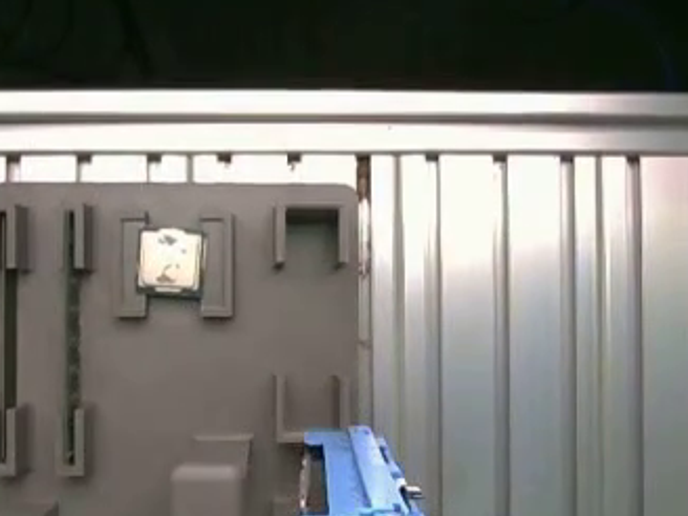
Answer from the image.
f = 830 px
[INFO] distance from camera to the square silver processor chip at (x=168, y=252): 45 cm
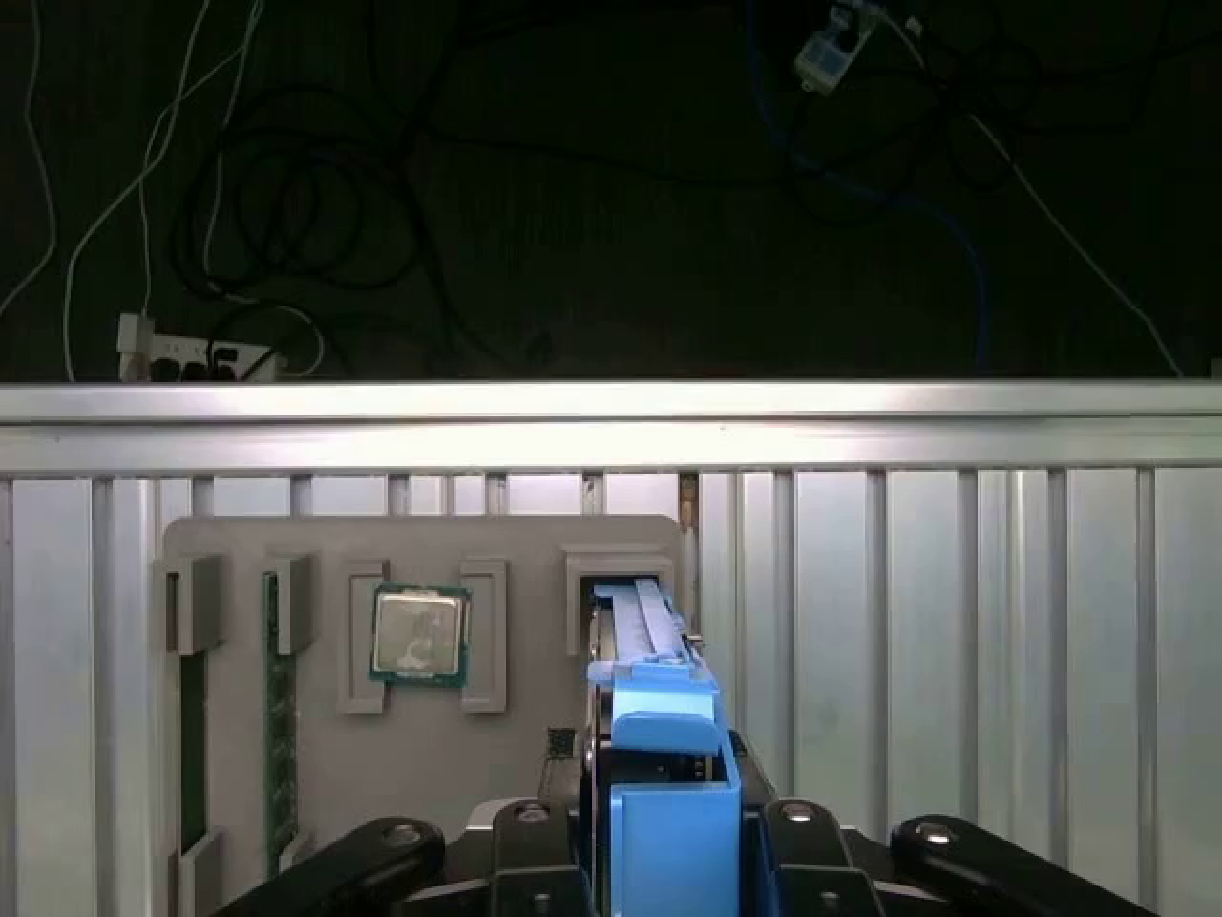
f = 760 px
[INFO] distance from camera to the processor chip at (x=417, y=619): 29 cm
